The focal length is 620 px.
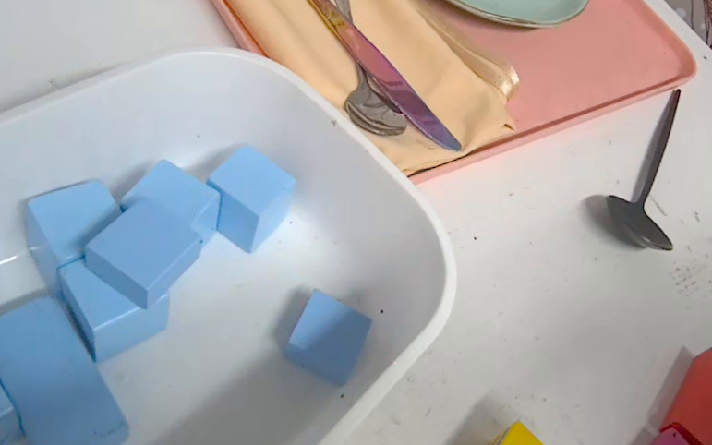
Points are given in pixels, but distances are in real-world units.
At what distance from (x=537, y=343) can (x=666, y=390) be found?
8.0 cm

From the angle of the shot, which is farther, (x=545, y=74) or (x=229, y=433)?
(x=545, y=74)

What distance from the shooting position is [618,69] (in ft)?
1.614

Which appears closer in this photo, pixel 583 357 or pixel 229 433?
pixel 229 433

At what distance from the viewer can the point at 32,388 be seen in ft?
0.768

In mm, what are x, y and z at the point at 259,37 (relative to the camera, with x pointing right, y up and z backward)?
(-57, 104, -379)

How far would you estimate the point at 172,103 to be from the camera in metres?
0.285

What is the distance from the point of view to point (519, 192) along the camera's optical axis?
1.268 ft

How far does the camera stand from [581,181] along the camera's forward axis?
0.409 metres

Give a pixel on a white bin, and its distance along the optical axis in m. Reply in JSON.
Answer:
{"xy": [384, 214], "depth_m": 0.286}

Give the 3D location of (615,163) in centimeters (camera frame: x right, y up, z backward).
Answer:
(18.6, 3.9, -42.9)

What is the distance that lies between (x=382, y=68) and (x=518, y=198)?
115 millimetres

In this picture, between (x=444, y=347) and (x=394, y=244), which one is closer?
(x=394, y=244)

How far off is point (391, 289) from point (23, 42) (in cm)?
22.9

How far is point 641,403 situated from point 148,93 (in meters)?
0.286

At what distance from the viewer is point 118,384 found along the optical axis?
0.258 meters

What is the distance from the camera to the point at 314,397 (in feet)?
0.906

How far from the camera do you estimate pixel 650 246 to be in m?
0.369
